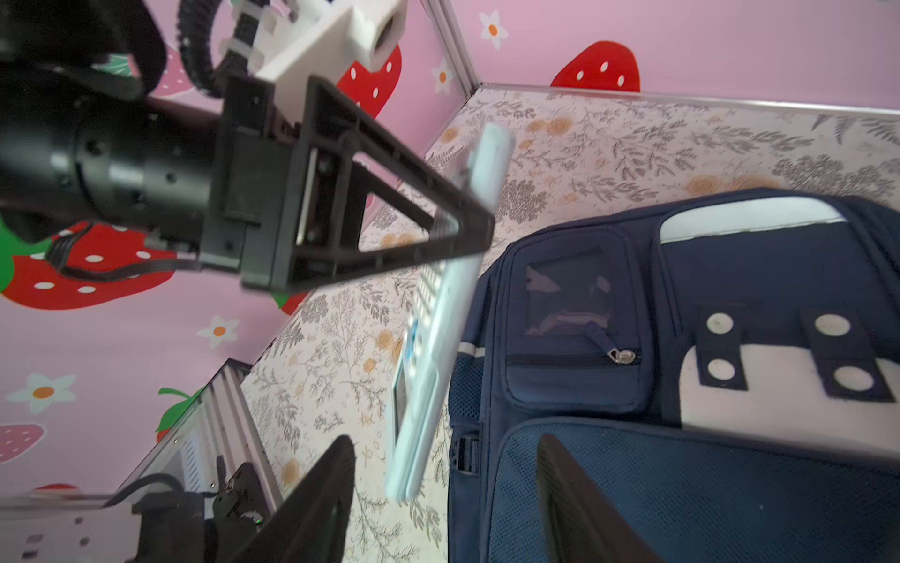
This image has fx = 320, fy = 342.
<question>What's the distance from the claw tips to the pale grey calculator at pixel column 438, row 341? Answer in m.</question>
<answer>0.048 m</answer>
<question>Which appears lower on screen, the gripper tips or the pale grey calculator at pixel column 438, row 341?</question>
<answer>the gripper tips</answer>
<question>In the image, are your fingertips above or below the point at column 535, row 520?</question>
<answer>above</answer>
